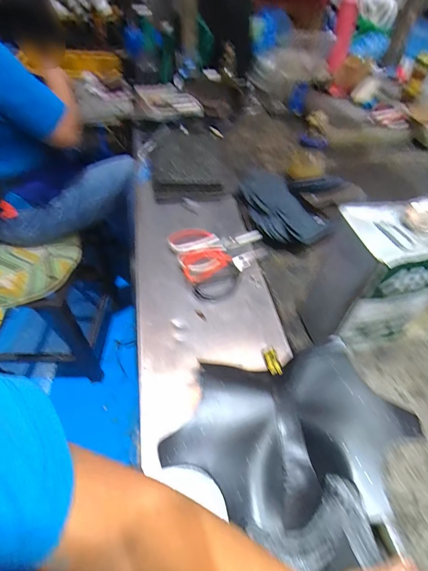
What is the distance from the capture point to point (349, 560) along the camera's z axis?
33.3cm

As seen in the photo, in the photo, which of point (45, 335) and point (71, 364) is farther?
point (45, 335)

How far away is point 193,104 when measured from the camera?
1.094 meters

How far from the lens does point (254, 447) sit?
1.399 feet

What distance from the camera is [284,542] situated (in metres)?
0.342

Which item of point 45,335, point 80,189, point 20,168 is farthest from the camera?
point 45,335

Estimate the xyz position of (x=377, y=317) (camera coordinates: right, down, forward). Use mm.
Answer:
(238, 47, 480)

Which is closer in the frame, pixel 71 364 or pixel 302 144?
pixel 302 144

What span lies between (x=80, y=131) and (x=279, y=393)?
111.2cm

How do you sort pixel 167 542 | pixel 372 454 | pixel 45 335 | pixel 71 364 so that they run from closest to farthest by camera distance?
1. pixel 167 542
2. pixel 372 454
3. pixel 71 364
4. pixel 45 335

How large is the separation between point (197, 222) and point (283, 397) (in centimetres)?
46.5

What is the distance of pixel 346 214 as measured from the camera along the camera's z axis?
1.420 feet

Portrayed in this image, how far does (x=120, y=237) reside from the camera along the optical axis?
142.6cm

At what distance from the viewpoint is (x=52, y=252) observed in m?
1.001

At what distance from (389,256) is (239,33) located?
3.938 ft

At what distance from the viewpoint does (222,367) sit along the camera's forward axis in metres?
0.512

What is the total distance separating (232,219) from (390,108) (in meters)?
0.731

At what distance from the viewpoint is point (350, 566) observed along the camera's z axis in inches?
12.95

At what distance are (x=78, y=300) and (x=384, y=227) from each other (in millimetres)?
1515

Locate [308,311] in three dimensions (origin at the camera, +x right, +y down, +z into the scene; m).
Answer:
(0.160, 0.044, 0.555)

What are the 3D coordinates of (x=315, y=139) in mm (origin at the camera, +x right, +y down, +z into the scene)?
(245, -353, 795)

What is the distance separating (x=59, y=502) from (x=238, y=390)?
1.074ft
